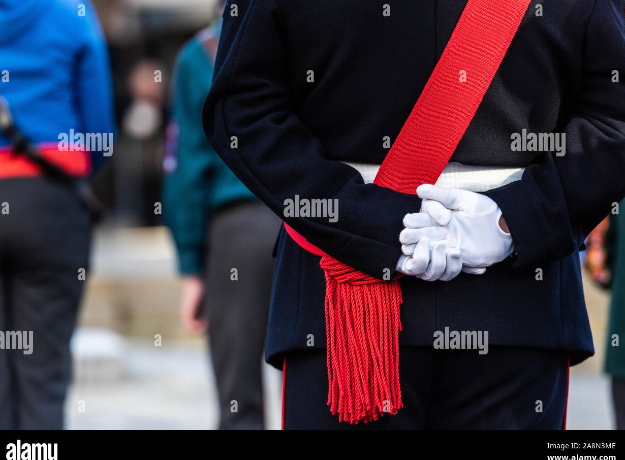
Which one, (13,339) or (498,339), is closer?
(498,339)

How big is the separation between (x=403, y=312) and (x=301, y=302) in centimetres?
25

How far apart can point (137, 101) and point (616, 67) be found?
16.2 metres

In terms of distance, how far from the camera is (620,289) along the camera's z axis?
20.8 ft

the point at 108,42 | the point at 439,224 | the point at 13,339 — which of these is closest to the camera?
the point at 439,224

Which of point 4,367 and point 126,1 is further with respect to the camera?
point 126,1

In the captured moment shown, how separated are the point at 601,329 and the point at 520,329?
9.94 meters

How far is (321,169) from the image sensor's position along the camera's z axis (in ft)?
12.1

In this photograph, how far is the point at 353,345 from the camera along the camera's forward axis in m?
3.70

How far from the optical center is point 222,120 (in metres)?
3.86

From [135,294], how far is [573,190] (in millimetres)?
12121

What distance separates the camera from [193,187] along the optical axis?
711cm

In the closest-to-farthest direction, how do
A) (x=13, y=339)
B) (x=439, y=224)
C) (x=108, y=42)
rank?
(x=439, y=224), (x=13, y=339), (x=108, y=42)

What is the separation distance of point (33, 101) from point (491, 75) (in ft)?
10.6

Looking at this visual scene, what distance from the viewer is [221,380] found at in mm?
7101

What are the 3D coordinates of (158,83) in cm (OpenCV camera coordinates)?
(-154, -147, 1936)

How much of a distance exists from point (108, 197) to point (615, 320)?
14.8 meters

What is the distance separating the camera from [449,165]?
3.78 meters

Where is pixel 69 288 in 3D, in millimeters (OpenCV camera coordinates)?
(-858, 207, 6831)

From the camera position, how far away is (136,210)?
20.8 meters

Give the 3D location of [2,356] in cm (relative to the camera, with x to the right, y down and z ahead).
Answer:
(-107, 44, 665)

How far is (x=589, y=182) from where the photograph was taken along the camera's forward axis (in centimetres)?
371
